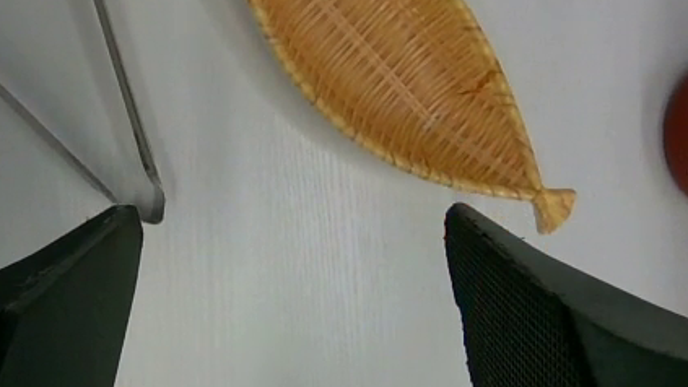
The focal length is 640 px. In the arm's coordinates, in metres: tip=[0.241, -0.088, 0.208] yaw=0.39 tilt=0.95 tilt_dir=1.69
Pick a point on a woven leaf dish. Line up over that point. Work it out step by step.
Woven leaf dish: pixel (374, 33)
Going straight down, the gripper lands at: (163, 189)
Error right in the image: about 0.118 m
Error up in the image: about 0.088 m
Image right, in the arm's axes = (cos(yaw), sin(yaw)) = (cos(0.39), sin(0.39)) = (0.925, 0.380)
Image up, in the arm's axes = (-sin(yaw), cos(yaw)) = (-0.380, 0.925)
Move = error right * image right + error up * image up = 0.118 * (0.925, 0.380) + 0.088 * (-0.380, 0.925) = (0.076, 0.126) m
Goal = tip + move = (0.241, -0.088) + (0.076, 0.126) = (0.317, 0.038) m
Distance to move = sqrt(0.076^2 + 0.126^2) = 0.147 m
Already lined up (within 0.02 m)? 0.147 >= 0.02, so no
